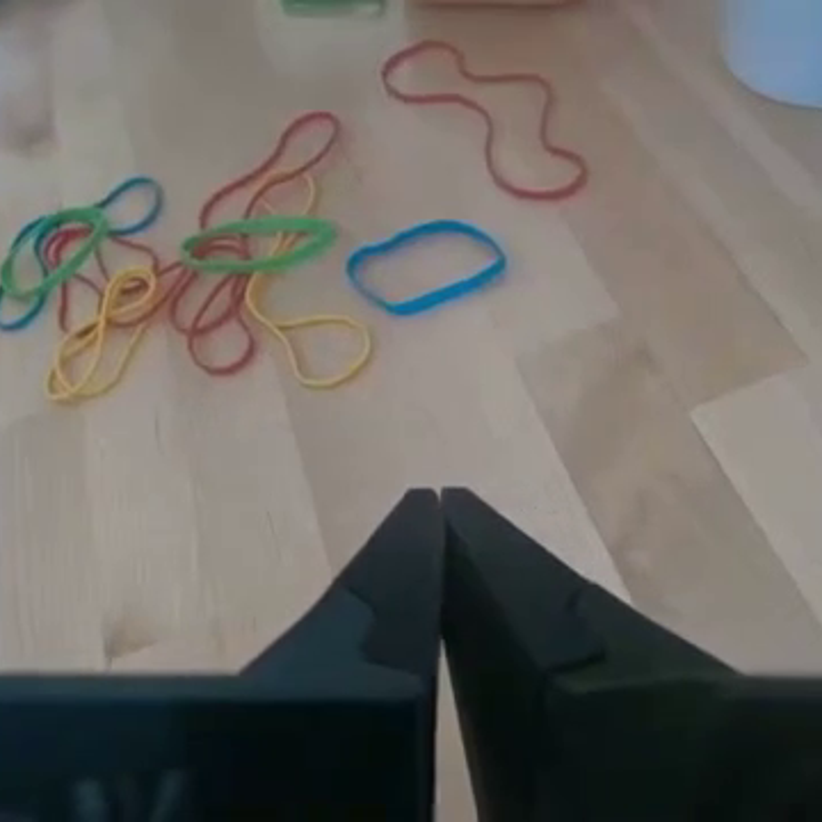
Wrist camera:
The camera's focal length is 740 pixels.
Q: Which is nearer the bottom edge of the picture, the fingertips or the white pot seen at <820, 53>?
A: The fingertips
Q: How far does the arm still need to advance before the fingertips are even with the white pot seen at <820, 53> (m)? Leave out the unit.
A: 0.229
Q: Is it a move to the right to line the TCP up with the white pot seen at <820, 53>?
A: Yes
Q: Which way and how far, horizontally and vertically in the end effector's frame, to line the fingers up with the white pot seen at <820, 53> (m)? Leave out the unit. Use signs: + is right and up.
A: [0.172, 0.085]
